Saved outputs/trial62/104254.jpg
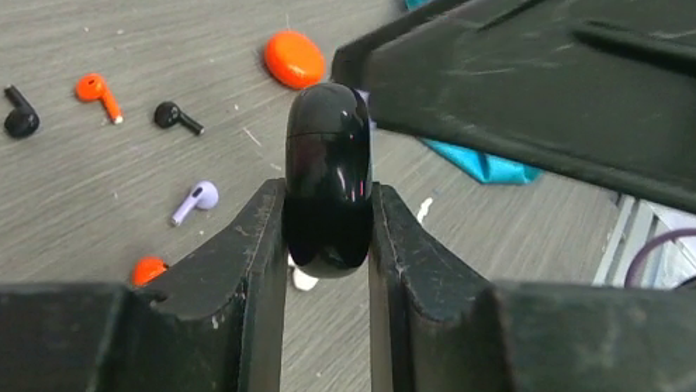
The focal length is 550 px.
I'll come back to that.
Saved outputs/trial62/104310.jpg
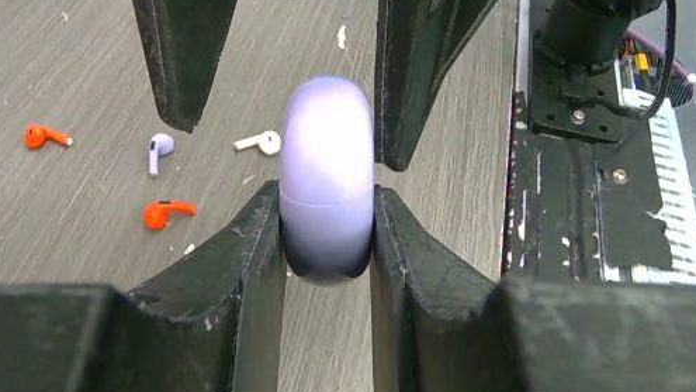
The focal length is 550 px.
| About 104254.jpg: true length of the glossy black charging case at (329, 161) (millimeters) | 46 |
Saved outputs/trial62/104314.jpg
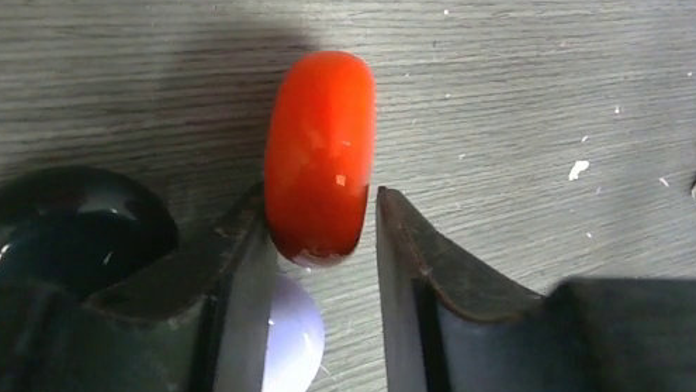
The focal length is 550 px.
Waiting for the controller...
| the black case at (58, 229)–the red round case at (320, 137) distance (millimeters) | 55 |
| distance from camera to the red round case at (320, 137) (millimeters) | 109 |
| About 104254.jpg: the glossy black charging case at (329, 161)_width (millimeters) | 19 |
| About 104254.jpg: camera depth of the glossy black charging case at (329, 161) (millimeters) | 120 |
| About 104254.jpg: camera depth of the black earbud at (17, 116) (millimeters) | 282 |
